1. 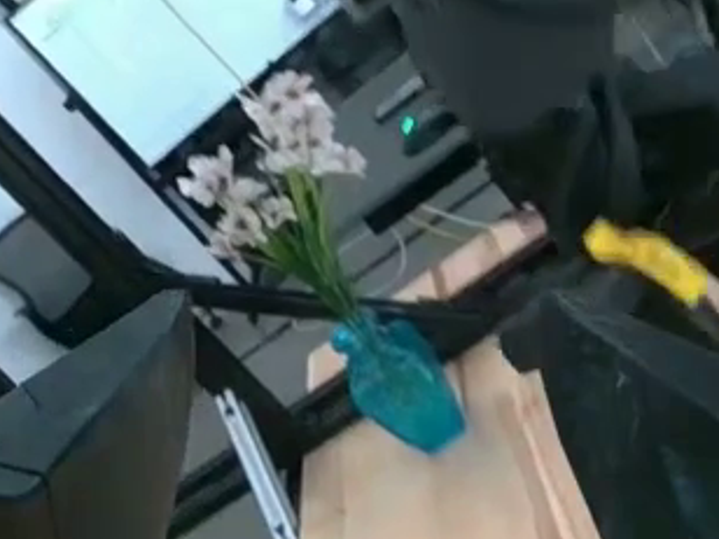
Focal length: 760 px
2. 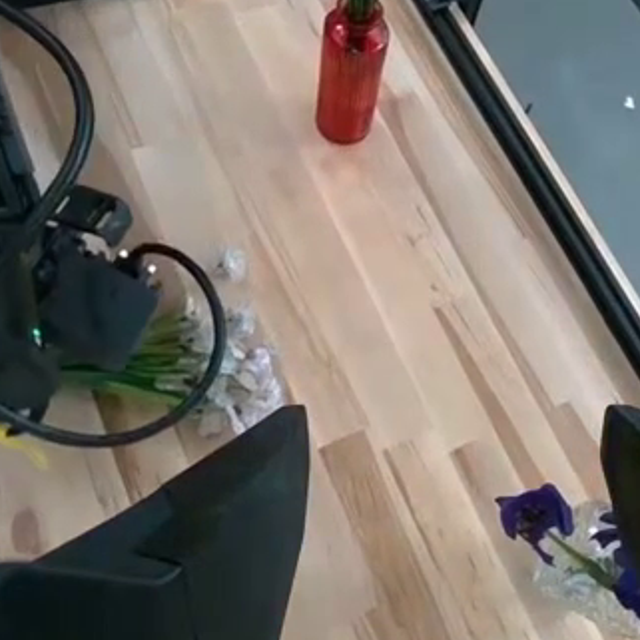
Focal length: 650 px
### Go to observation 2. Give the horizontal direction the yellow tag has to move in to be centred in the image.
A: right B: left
A: right

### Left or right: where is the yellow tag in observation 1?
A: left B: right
B: right

